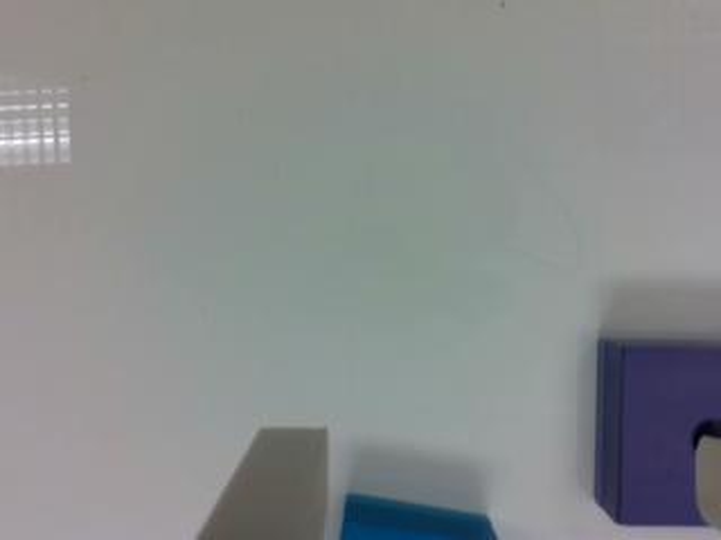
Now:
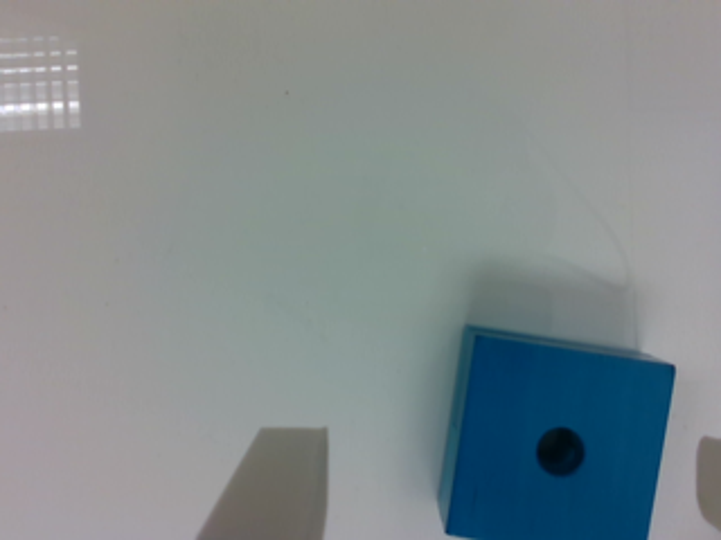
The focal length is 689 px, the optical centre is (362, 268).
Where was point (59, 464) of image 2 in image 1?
out of view
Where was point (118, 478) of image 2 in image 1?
out of view
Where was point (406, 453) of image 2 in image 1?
out of view
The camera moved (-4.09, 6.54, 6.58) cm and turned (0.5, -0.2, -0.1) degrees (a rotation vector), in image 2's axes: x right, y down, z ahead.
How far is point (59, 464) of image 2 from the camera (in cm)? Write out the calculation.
Match in image 1: out of view, so can't triangulate
Depth ≈ 27.7 cm
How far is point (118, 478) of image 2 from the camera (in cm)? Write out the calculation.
Match in image 1: out of view, so can't triangulate
Depth ≈ 27.7 cm
